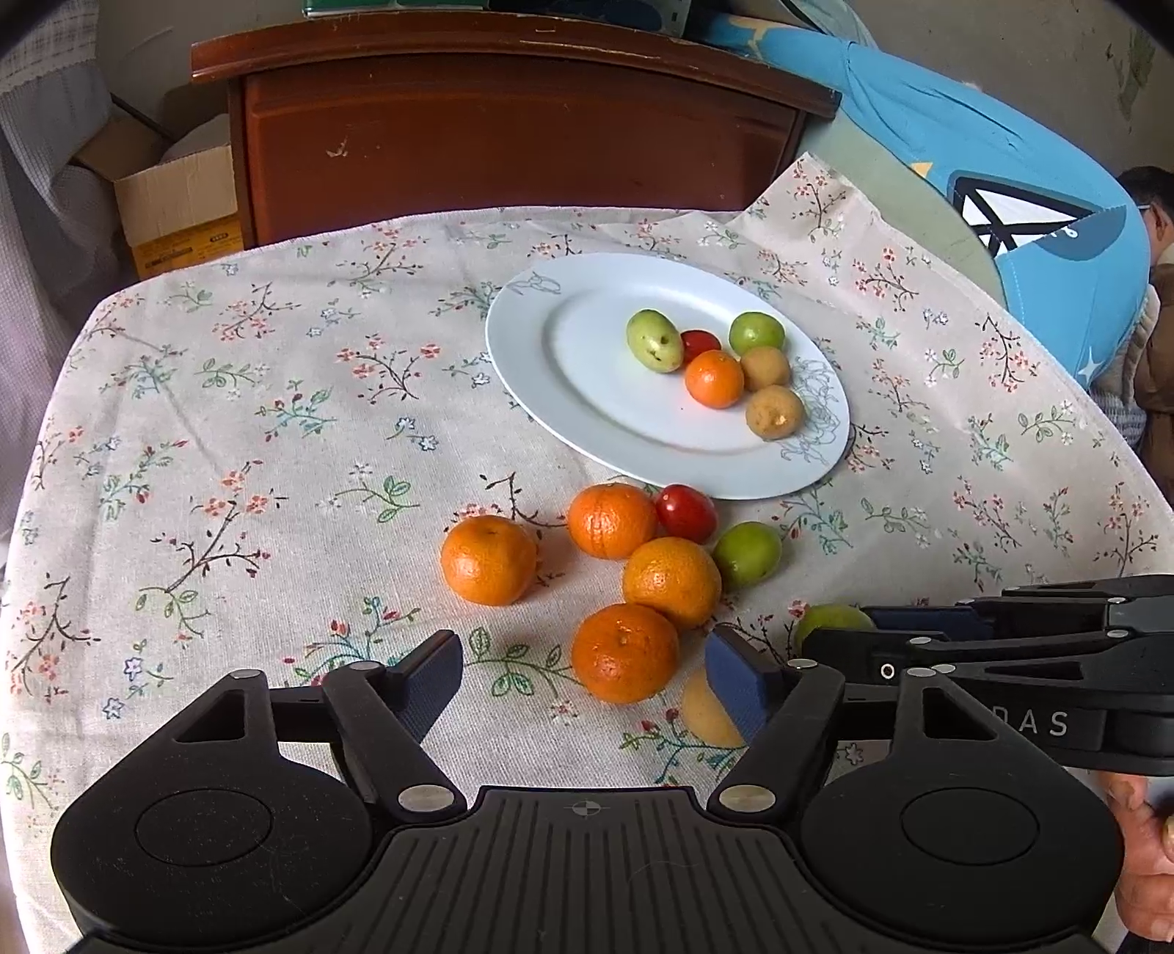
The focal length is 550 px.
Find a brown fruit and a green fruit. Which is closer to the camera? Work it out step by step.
Brown fruit: pixel (705, 716), depth ≈ 16.2 cm
Green fruit: pixel (747, 555), depth ≈ 20.5 cm
Compare the depths: 16.2 < 20.5
Closer: brown fruit
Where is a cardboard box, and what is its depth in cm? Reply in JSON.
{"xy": [177, 206], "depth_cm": 32.6}
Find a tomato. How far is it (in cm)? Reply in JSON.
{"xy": [687, 512], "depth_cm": 20.5}
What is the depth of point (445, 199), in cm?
34.3
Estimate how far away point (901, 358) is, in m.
0.369
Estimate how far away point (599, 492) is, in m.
0.201
